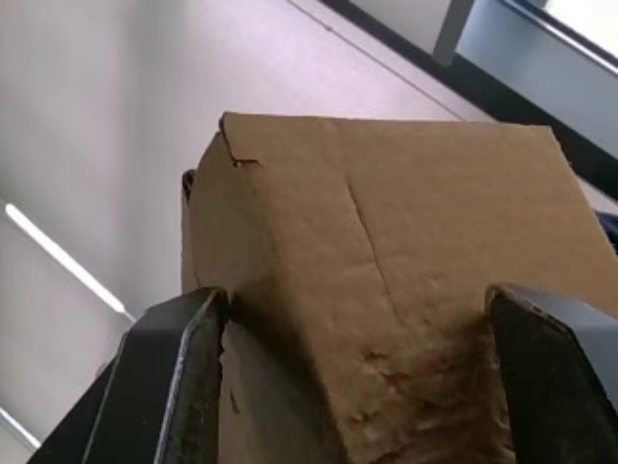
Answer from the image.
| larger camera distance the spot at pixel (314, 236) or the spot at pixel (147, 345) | spot at pixel (314, 236) |
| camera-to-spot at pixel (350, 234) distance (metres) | 0.102 |
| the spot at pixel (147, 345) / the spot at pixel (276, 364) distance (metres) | 0.026 |
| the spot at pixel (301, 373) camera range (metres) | 0.093 |
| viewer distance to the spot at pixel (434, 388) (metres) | 0.093 |
